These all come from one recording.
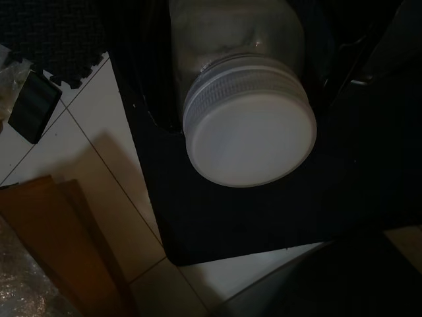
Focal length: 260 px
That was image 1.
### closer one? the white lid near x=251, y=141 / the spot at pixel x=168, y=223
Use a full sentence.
The nearer to the camera, of the white lid near x=251, y=141 and the spot at pixel x=168, y=223, is the white lid near x=251, y=141.

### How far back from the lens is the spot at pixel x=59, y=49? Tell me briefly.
The depth of the spot at pixel x=59, y=49 is 70.1 cm.

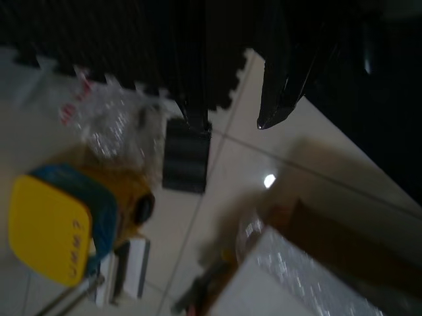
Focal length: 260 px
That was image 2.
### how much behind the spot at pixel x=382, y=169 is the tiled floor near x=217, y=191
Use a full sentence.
From the camera, the tiled floor near x=217, y=191 is more distant than the spot at pixel x=382, y=169 by 12.2 cm.

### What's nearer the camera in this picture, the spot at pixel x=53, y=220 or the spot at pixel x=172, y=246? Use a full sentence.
Comparing how far the spot at pixel x=53, y=220 and the spot at pixel x=172, y=246 are from the camera, the nearer is the spot at pixel x=53, y=220.

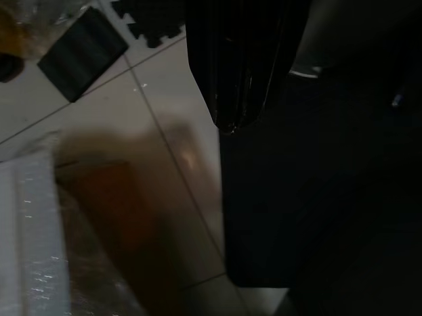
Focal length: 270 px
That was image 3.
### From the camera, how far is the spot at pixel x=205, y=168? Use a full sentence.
The z-distance from the camera to the spot at pixel x=205, y=168 is 64.0 cm.

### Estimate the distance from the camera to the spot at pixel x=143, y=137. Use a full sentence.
Judging by eye, the spot at pixel x=143, y=137 is 64.9 cm from the camera.

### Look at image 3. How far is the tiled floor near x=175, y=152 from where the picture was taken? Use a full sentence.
From where the picture was taken, the tiled floor near x=175, y=152 is about 64.5 cm away.

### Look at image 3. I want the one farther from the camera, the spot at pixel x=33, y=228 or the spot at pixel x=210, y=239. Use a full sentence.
Of the spot at pixel x=33, y=228 and the spot at pixel x=210, y=239, the one with the larger depth is the spot at pixel x=210, y=239.

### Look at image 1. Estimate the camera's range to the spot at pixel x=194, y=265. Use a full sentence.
From the lens, the spot at pixel x=194, y=265 is about 72.4 cm away.

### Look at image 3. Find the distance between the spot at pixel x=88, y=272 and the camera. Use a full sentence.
In camera coordinates, the spot at pixel x=88, y=272 has a depth of 33.0 cm.

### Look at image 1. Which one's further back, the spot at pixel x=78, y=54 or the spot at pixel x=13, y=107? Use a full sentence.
Checking the spot at pixel x=78, y=54 against the spot at pixel x=13, y=107, the farther from the camera turns out to be the spot at pixel x=13, y=107.

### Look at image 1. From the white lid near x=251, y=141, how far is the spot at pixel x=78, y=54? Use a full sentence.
Measured point to point, the white lid near x=251, y=141 and the spot at pixel x=78, y=54 are 81.9 cm apart.

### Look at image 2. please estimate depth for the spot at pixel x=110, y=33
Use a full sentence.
Judging by eye, the spot at pixel x=110, y=33 is 45.0 cm from the camera.

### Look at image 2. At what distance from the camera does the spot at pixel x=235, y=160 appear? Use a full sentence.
From the lens, the spot at pixel x=235, y=160 is about 68.7 cm away.

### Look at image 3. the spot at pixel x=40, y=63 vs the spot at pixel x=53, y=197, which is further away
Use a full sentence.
Depth comparison of the spot at pixel x=40, y=63 and the spot at pixel x=53, y=197: the farther is the spot at pixel x=40, y=63.

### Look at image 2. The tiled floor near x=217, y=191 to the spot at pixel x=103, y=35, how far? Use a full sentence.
The Euclidean distance from the tiled floor near x=217, y=191 to the spot at pixel x=103, y=35 measures 45.1 cm.

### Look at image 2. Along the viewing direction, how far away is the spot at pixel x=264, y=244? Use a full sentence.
The spot at pixel x=264, y=244 is at a depth of 35.1 cm.

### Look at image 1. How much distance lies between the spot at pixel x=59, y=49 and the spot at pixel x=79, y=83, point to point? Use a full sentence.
The spot at pixel x=59, y=49 and the spot at pixel x=79, y=83 are 10.8 cm apart.

